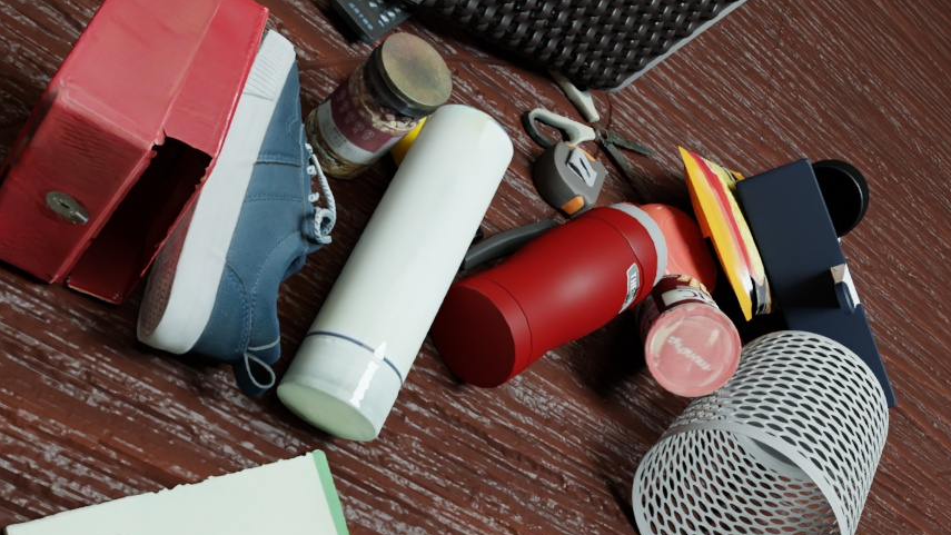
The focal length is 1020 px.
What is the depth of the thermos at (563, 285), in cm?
76.6
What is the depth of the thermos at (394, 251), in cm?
65.3
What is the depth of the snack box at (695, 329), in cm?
80.9
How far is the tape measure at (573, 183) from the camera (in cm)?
86.9
